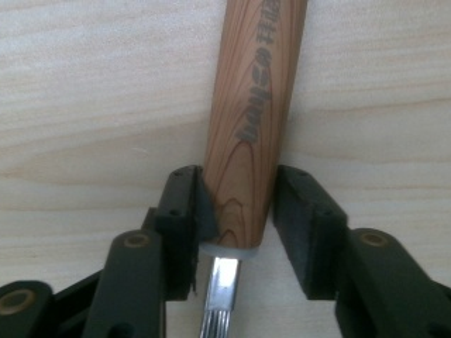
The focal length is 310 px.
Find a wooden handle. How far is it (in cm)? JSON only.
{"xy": [262, 28], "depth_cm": 8.1}
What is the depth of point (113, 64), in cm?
12.7
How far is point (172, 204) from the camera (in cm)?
7.9
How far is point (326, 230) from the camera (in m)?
0.072
